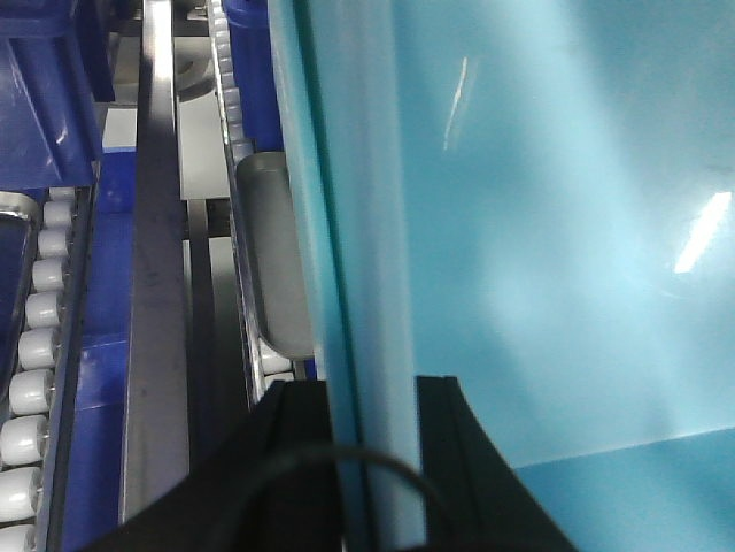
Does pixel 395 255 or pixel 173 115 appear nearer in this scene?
pixel 395 255

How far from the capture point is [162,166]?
50.9cm

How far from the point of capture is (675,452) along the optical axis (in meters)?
0.220

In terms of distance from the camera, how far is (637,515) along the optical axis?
0.682 ft

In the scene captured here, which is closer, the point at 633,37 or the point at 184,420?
the point at 633,37

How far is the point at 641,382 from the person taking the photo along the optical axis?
21.8cm

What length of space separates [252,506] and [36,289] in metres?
0.482

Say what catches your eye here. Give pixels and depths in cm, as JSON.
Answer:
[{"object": "pale sky-blue plastic tub", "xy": [551, 230], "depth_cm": 20.8}]

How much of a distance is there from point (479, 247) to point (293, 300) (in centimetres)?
28.2

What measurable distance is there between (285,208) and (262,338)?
0.464 feet

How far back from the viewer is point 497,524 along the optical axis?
0.070m

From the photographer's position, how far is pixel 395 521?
0.265 feet

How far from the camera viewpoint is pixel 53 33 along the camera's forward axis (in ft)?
1.334

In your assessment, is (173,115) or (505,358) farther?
(173,115)

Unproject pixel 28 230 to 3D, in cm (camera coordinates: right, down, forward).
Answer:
(-29.6, -1.8, 51.8)

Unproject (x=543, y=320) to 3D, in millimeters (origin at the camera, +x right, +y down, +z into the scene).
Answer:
(71, 26, 212)

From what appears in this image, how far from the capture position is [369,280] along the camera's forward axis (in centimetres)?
9.0

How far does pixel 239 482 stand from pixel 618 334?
0.180 metres
